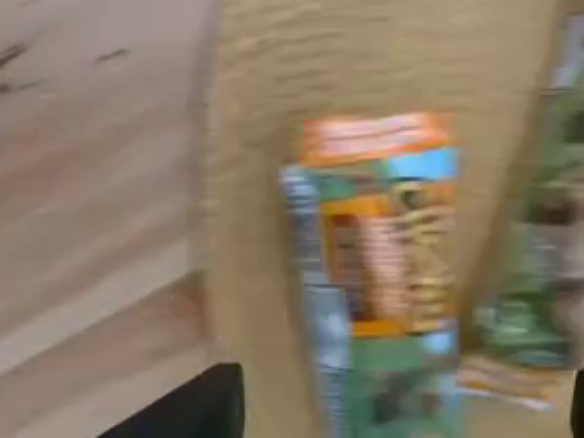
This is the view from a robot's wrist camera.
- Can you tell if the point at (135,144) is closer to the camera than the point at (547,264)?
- yes
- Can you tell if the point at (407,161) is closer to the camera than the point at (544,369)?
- yes
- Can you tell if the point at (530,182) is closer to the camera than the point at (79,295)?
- no
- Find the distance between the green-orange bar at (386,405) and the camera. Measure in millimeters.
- The green-orange bar at (386,405) lies at roughly 159 mm from the camera.
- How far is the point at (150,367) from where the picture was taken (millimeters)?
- From the viewpoint of this photo, the point at (150,367) is 159 mm away.
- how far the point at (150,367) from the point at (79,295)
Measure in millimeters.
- Between the point at (150,367) and the point at (79,295), the distance is 24 mm.
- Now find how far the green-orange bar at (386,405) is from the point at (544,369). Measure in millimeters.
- Taking depth into account, the point at (544,369) and the green-orange bar at (386,405) are 56 mm apart.
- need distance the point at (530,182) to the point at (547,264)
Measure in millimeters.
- The distance of the point at (530,182) from the point at (547,264) is about 22 mm.
